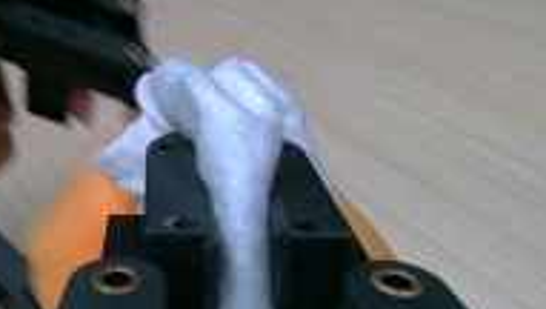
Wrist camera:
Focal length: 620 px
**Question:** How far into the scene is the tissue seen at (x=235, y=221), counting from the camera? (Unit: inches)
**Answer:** 3.3

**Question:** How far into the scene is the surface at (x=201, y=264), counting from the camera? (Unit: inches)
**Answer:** 2.9

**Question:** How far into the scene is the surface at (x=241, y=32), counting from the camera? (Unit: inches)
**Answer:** 20.4

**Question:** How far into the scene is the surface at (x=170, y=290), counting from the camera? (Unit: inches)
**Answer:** 2.9

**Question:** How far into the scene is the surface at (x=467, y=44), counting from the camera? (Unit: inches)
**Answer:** 18.5

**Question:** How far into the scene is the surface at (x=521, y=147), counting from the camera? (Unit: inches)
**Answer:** 14.8

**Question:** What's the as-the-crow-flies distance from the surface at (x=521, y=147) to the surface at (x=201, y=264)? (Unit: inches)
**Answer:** 13.2

